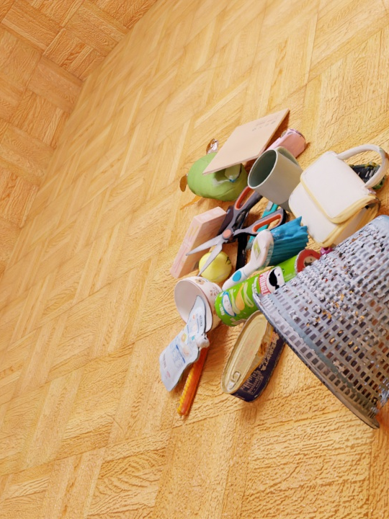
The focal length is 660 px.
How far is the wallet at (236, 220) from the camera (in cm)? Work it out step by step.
Edges: (241, 210), (229, 242)
Actual size ~ 7.2 cm
Size in pixels = sqrt((241 - 229)**2 + (242 - 210)**2) = 34 px
Depth = focal length * actual size / size in pixels = 660 * 7.2 / 34 = 139.8 cm
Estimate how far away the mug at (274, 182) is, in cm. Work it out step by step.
Edges: (254, 162), (297, 185)
Actual size ~ 9.0 cm
Size in pixels = sqrt((297 - 254)**2 + (185 - 162)**2) = 49 px
Depth = focal length * actual size / size in pixels = 660 * 9.0 / 49 = 121.2 cm
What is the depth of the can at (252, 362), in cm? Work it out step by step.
Edges: (263, 314), (226, 393)
Actual size ~ 14.3 cm
Size in pixels = sqrt((263 - 226)**2 + (393 - 314)**2) = 87 px
Depth = focal length * actual size / size in pixels = 660 * 14.3 / 87 = 108.5 cm
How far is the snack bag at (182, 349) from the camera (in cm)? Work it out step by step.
Edges: (208, 307), (162, 381)
Actual size ~ 16.5 cm
Size in pixels = sqrt((208 - 162)**2 + (381 - 307)**2) = 87 px
Depth = focal length * actual size / size in pixels = 660 * 16.5 / 87 = 125.2 cm
